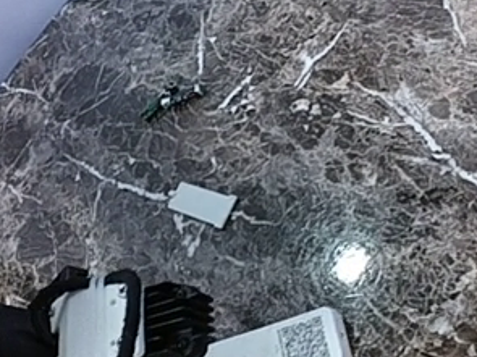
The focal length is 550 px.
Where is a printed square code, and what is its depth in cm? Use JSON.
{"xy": [304, 346], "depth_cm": 30.2}
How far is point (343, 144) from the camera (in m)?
0.385
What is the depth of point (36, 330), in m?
0.265
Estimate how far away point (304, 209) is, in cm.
37.6
